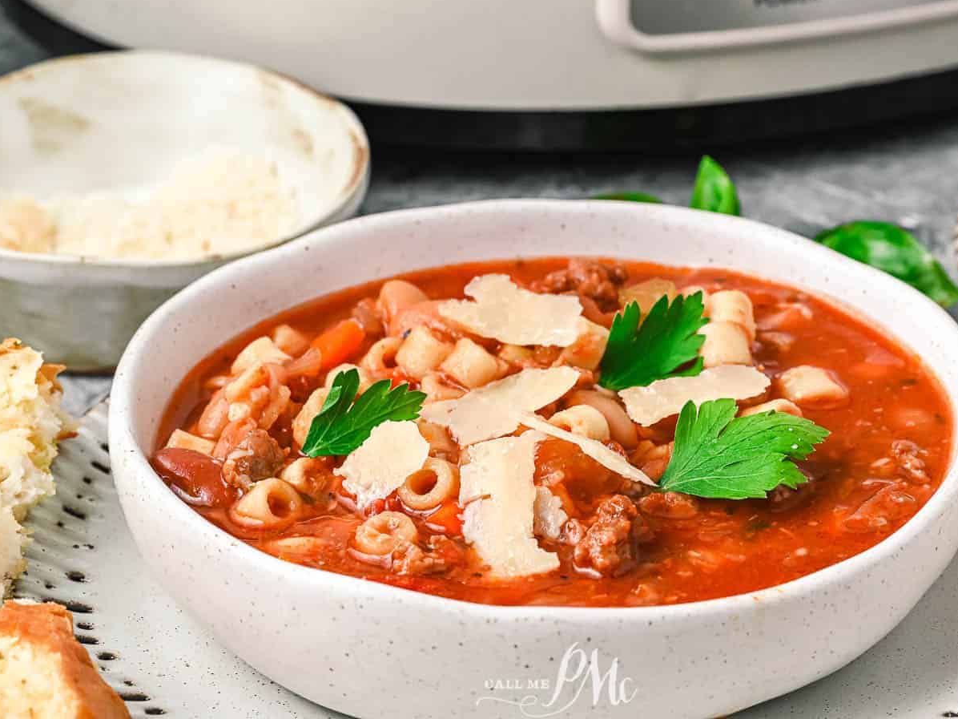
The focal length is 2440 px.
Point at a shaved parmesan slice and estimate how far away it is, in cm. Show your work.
Position in the image: (501, 403)
Edge pixels: (426, 420), (577, 374)
Apparent size = √((577 − 426)² + (420 − 374)²) = 158 px
Actual size ≈ 2.9 cm
Depth = focal length × actual size / apparent size = 2440 × 2.9 / 158 = 44.8 cm
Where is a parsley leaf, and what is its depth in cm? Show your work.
Position in the image: (738, 451)
Edge pixels: (671, 458), (824, 439)
Apparent size = √((824 − 671)² + (458 − 439)²) = 154 px
Actual size ≈ 2.8 cm
Depth = focal length × actual size / apparent size = 2440 × 2.8 / 154 = 44.4 cm
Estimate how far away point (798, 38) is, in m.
0.63
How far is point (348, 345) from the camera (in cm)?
48.3
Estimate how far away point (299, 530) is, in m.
0.43
